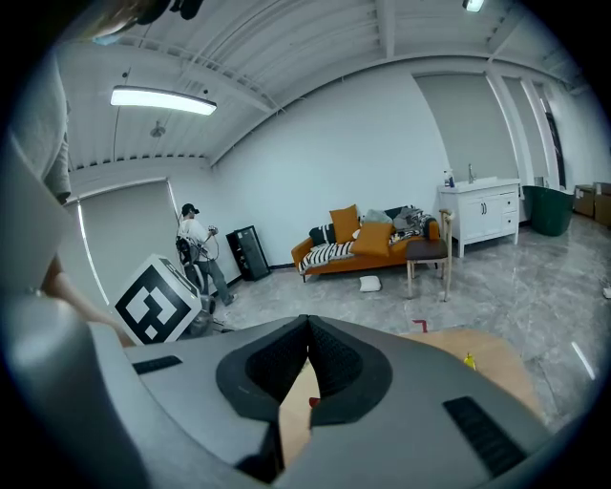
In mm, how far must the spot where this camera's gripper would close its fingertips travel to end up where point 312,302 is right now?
1566

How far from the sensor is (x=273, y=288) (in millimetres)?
2184

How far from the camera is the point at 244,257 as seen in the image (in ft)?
8.506

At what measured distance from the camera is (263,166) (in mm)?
2311

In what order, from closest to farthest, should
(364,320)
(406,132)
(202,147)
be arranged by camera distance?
(364,320) → (406,132) → (202,147)

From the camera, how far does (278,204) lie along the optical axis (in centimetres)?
244.9

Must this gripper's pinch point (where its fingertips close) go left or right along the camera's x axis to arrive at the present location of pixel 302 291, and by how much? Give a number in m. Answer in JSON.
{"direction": "left", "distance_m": 0.085}

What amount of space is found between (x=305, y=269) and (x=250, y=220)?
170.8 cm

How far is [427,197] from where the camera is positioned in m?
1.541

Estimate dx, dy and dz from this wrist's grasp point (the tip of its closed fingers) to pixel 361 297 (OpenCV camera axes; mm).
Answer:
(534, 467, 1255)

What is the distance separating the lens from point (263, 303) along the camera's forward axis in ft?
6.053

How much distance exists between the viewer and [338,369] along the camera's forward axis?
70mm

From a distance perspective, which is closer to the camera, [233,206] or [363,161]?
[363,161]

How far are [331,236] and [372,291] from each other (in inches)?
41.66

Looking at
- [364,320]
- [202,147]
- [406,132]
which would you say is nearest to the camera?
[364,320]

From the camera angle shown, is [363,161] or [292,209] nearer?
[363,161]

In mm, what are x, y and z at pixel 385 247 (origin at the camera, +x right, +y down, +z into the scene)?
(738, 17, 1302)

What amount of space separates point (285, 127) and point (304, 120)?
12.82 inches

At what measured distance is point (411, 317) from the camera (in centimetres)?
89.9

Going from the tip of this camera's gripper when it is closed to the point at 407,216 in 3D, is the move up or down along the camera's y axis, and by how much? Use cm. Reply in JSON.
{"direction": "up", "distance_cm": 43.1}

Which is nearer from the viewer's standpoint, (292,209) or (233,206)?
(292,209)

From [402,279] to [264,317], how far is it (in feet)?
5.219

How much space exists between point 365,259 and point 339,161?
1399 mm

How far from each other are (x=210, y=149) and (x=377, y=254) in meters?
3.671

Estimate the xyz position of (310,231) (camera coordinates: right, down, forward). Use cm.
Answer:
(2.7, -23.8, 234.4)

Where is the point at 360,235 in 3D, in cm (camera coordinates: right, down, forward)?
(59.2, -12.3, 160.4)

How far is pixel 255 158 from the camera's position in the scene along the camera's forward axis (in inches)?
91.01
